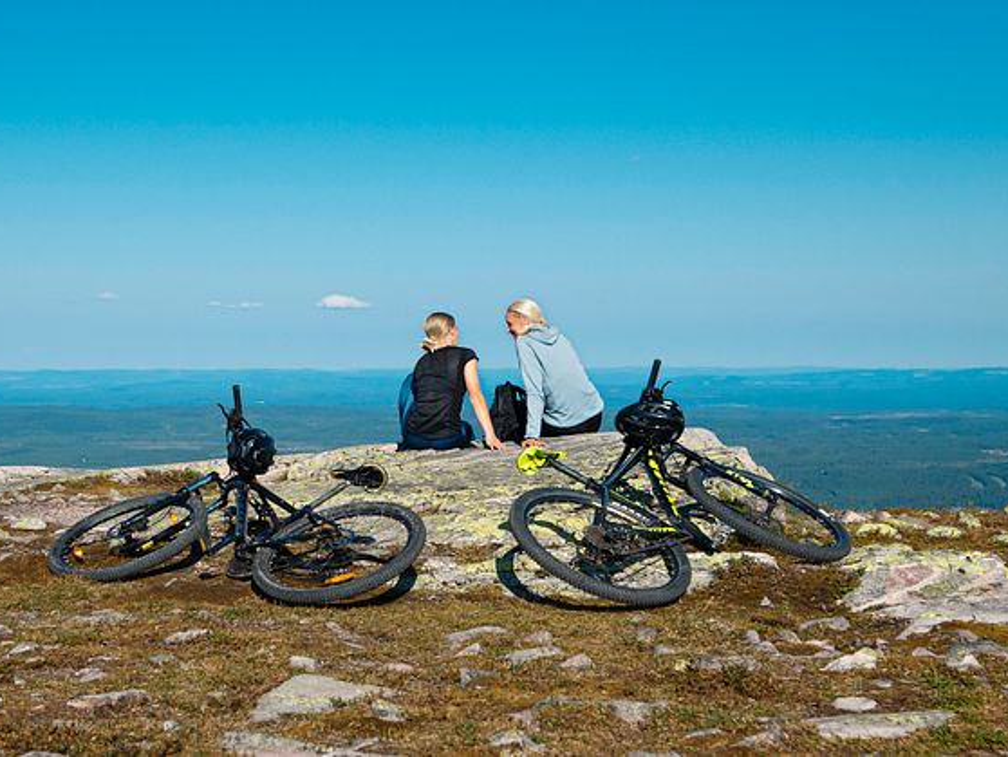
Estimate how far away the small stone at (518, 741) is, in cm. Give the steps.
Edge pixels: (490, 746), (545, 746)
Actual span ≈ 35.4 cm
Span in the image = 545 - 490 = 55 px
Focal length ≈ 960 px
Depth = focal length * actual span / span in the image = 960 * 35.4 / 55 = 617.9 cm
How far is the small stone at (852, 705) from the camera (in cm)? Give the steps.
Edge pixels: (832, 704), (878, 704)
Actual span ≈ 33.5 cm
Span in the image = 878 - 832 = 46 px
Depth = focal length * actual span / span in the image = 960 * 33.5 / 46 = 699.1 cm
